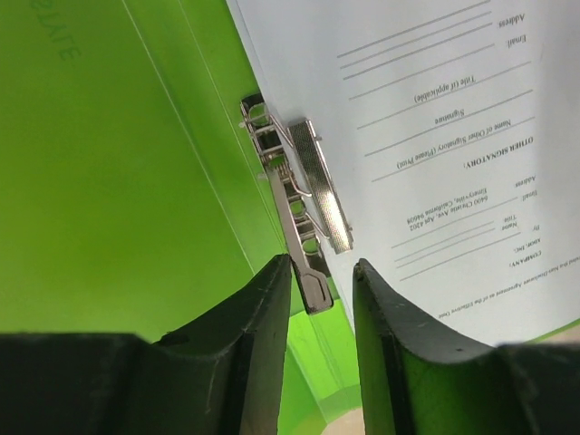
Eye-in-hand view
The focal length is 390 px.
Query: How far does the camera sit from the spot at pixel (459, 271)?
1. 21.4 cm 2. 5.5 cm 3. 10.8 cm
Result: 1
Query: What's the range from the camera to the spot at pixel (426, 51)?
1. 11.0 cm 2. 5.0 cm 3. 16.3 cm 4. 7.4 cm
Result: 3
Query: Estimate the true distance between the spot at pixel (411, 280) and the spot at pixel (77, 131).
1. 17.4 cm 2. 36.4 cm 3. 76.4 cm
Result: 1
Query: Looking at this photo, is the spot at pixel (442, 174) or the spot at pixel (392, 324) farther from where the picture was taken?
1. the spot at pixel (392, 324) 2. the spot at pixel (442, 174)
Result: 2
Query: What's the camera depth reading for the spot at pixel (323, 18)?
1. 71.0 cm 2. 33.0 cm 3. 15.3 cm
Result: 3
